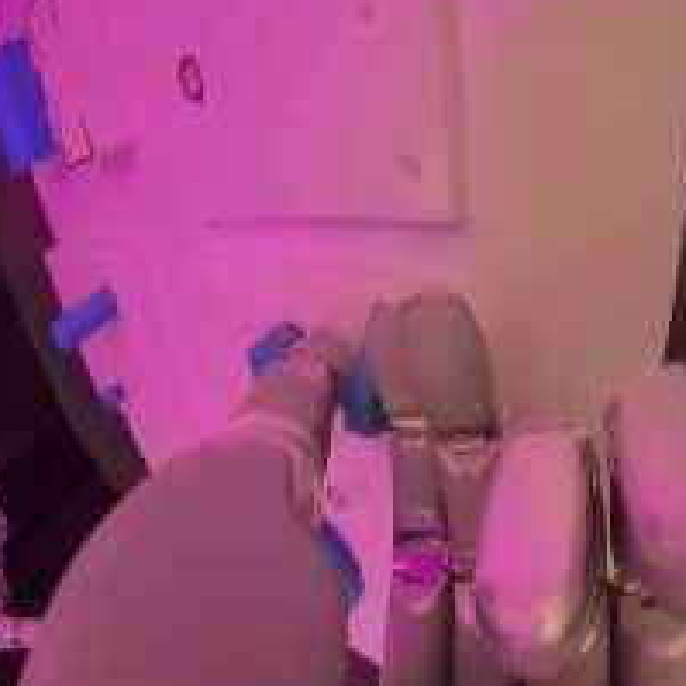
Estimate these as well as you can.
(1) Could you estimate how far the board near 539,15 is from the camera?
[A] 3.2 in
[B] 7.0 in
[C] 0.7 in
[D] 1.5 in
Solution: A
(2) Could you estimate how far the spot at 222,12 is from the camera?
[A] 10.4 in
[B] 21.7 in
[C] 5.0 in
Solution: C
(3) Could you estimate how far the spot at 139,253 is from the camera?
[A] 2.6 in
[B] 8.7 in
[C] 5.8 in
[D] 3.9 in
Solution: B
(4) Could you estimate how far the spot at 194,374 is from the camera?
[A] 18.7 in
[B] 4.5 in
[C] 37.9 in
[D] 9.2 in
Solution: D
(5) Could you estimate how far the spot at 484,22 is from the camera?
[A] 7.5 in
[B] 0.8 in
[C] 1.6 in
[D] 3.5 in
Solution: D
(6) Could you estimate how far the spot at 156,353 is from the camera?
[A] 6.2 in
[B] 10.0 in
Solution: B
